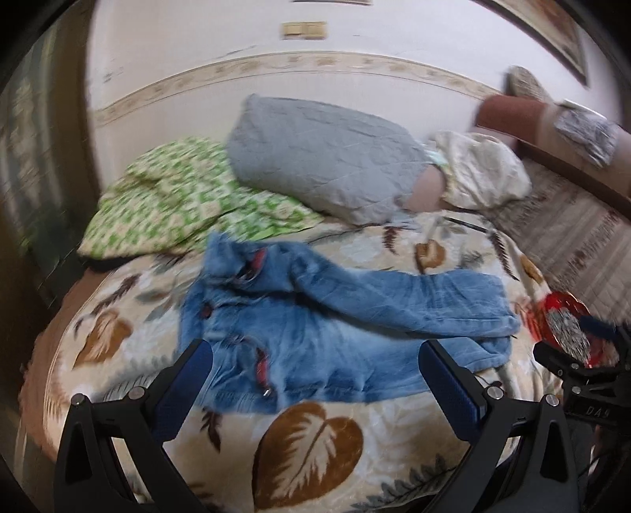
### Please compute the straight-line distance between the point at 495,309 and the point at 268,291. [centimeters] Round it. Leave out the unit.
38

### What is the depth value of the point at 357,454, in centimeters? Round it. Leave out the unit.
21

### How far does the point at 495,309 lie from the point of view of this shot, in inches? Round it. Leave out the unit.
12

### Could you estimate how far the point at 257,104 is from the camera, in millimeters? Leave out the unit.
654

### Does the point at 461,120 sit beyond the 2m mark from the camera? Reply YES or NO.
NO

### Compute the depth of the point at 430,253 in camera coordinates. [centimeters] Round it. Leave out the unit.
52

